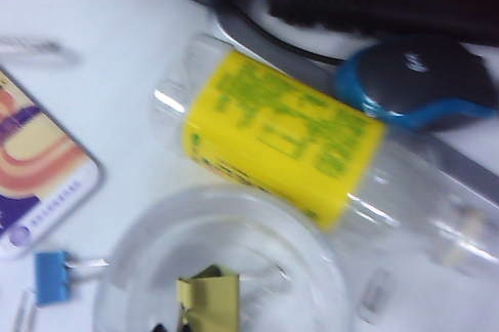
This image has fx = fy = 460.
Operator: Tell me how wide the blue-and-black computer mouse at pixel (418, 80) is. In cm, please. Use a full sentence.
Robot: The real width of the blue-and-black computer mouse at pixel (418, 80) is roughly 5.2 centimeters.
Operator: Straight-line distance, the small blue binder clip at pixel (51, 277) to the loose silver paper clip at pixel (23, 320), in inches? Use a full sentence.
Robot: A straight line from the small blue binder clip at pixel (51, 277) to the loose silver paper clip at pixel (23, 320) would be 1.0 inches long.
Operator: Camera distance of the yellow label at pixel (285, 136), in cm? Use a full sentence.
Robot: Relative to the camera, the yellow label at pixel (285, 136) sits at a depth of 21.1 centimeters.
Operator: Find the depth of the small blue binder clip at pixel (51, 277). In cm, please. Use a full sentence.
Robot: From the lens, the small blue binder clip at pixel (51, 277) is about 23.5 centimeters away.
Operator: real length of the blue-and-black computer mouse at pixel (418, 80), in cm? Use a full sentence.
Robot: The longest side of the blue-and-black computer mouse at pixel (418, 80) is approximately 9.1 centimeters.
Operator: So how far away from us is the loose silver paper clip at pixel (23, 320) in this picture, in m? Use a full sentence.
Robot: From where the picture was taken, the loose silver paper clip at pixel (23, 320) is about 0.234 meters away.
